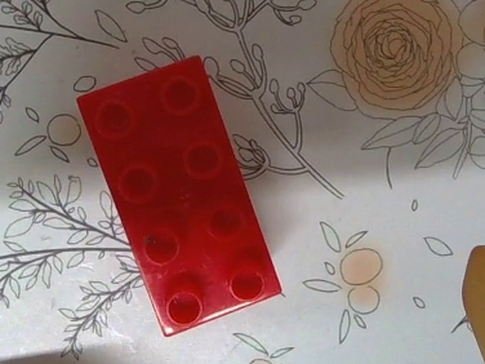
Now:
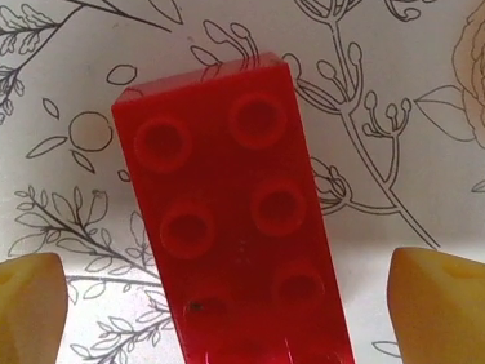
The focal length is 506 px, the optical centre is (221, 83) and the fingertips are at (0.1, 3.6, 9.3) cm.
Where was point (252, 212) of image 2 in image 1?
[183, 164]
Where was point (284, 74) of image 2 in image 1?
[197, 61]
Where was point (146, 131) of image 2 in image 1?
[102, 110]
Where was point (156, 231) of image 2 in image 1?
[115, 185]
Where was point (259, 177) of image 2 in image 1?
[187, 138]
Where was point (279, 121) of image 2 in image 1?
[195, 94]
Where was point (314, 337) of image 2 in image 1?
[243, 260]
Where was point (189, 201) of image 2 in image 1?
[138, 159]
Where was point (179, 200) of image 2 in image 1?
[130, 159]
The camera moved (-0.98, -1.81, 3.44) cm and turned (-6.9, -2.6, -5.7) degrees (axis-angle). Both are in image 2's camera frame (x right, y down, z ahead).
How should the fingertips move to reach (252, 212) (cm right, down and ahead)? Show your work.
In image 1: (183, 164)
Lens distortion: small
With the camera's turn undone = (183, 164) rotated by (6.9, 2.6, 5.7) degrees = (202, 99)
Parallax in y = 99 - 212 = -113 px
Pixels from centre = 99 - 83 = 16 px
Depth = (focal length · move down - pixels from centre · move ahead) / parallax = (506 · (-1.81) - 16 · 3.44) / (-113) = (-915.86 - 55.04) / (-113) = -970.9 / (-113) = 8.6 cm
Right of the camera = (x - centre x) · depth / focal length = (252 - 221) · 8.6 / 506 = 0.5 cm
Down from the camera = (y - centre y) · depth / focal length = (212 - 83) · 8.6 / 506 = 2.2 cm
From the fingertips = (right, down, depth) - fingertips = (0.5, 2.2, 8.6) - (0.1, 3.6, 9.3) = (0.4, -1.4, -0.7) cm
Would the fingertips close on that exact spot? maybe
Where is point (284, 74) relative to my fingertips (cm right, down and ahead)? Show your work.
In image 1: (197, 61)
Lens distortion: small
With the camera's turn undone = (197, 61) rotated by (6.9, 2.6, 5.7) degrees = (225, -2)
Parallax in y = -2 - 74 = -76 px
Pixels from centre = -2 - 83 = -85 px
Depth = (focal length · move down - pixels from centre · move ahead) / parallax = (506 · (-1.81) - (-85) · 3.44) / (-76) = (-915.86 - (-292.4)) / (-76) = -623.46 / (-76) = 8.2 cm
Right of the camera = (x - centre x) · depth / focal length = (284 - 221) · 8.2 / 506 = 1.0 cm
Down from the camera = (y - centre y) · depth / focal length = (74 - 83) · 8.2 / 506 = -0.1 cm
From the fingertips = (right, down, depth) - fingertips = (1.0, -0.1, 8.2) - (0.1, 3.6, 9.3) = (0.9, -3.7, -1.1) cm
Would the fingertips close on that exact spot? no
